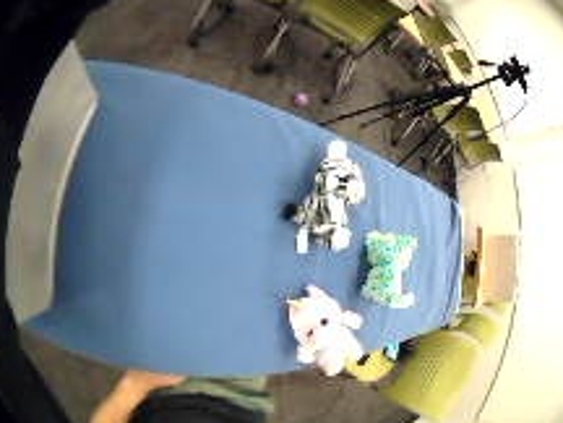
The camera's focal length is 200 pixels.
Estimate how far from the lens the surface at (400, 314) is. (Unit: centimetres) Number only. 40.4
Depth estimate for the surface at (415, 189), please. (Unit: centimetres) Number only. 47.7
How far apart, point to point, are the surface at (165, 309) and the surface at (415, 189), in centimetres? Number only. 61.8
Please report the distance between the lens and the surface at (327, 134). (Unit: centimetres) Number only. 37.1
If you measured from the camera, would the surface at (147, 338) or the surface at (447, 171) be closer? surface at (147, 338)
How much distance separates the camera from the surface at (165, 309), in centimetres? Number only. 21.6
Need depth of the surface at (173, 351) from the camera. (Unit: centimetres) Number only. 20.9
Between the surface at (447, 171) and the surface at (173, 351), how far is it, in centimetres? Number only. 332.4
